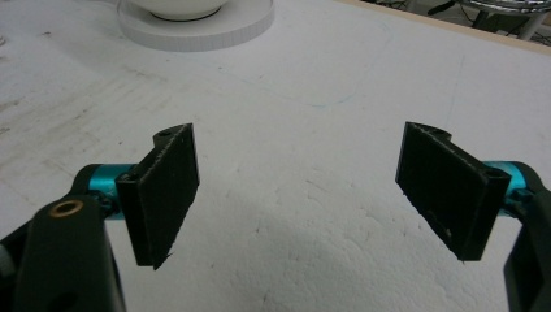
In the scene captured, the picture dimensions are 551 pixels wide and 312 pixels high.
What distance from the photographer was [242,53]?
0.861 ft

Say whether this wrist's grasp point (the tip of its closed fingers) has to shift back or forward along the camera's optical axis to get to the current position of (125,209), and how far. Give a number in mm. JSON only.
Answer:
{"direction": "back", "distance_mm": 40}

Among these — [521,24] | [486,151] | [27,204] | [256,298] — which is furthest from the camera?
[521,24]

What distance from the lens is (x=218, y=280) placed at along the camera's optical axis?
0.425 feet

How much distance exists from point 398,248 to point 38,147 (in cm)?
22.4

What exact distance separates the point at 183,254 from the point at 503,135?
22.3 centimetres

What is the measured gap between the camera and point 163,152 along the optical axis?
86 mm

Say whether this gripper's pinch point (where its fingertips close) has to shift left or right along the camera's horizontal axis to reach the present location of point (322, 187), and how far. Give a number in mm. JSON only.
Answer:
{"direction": "right", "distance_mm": 19}

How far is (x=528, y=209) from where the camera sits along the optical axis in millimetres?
70

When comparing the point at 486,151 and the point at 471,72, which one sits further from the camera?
the point at 471,72

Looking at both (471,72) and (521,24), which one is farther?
(521,24)

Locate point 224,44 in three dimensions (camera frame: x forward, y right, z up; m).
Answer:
(0.266, -0.048, 0.105)

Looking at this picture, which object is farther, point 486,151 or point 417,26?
point 417,26

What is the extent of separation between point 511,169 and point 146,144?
18.4 cm

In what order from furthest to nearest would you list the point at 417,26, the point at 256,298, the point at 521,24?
1. the point at 521,24
2. the point at 417,26
3. the point at 256,298

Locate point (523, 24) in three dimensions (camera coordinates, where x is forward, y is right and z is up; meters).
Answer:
(1.486, 1.310, 0.696)

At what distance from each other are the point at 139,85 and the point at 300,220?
17.1 centimetres

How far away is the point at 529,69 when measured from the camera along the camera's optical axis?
0.841ft

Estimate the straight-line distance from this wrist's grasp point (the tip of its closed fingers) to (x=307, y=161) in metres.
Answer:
0.07

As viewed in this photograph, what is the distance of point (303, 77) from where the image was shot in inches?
9.43

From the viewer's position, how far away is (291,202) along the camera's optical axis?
15.8cm

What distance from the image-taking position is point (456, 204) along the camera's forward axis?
3.16 inches

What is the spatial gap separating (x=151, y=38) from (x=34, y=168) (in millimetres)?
151

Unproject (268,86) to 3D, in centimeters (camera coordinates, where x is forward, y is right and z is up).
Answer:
(22.9, -0.5, 5.6)

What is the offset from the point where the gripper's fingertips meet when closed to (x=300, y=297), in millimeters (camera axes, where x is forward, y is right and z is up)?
(13, 3, -57)

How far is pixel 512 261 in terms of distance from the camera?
0.223ft

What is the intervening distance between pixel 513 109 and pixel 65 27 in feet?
1.38
